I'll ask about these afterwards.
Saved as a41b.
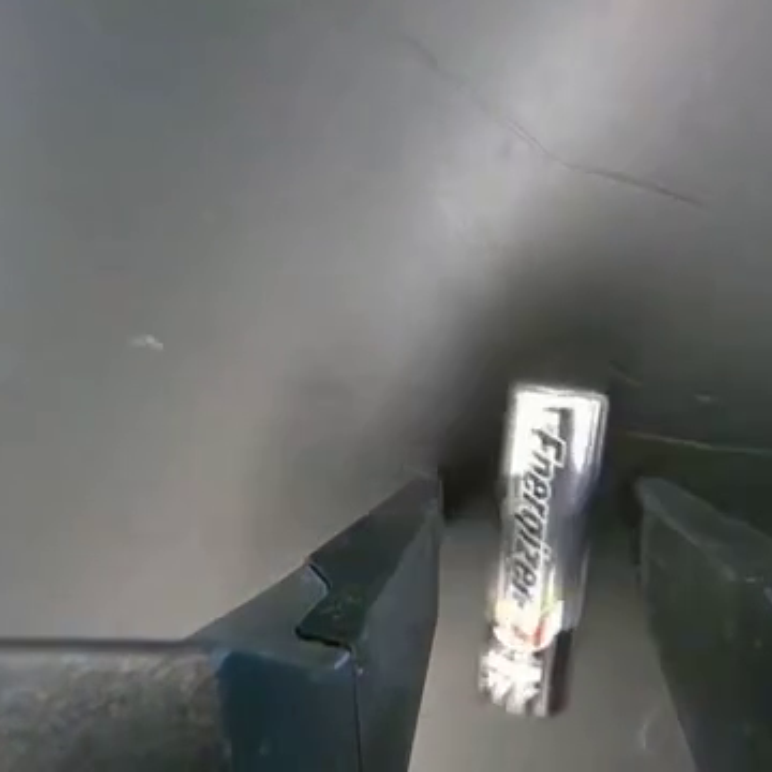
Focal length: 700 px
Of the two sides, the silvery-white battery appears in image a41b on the right.
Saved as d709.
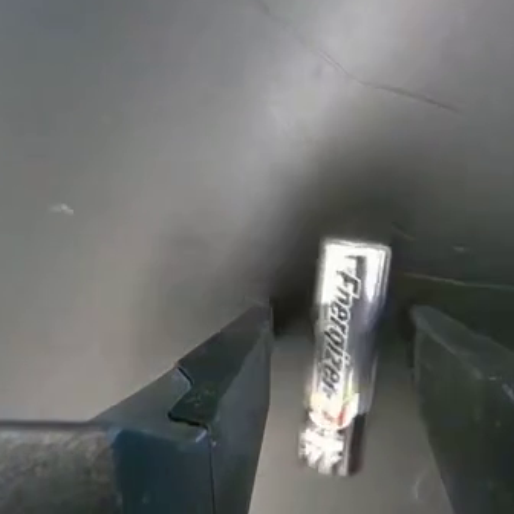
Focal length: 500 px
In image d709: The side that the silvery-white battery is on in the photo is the right.
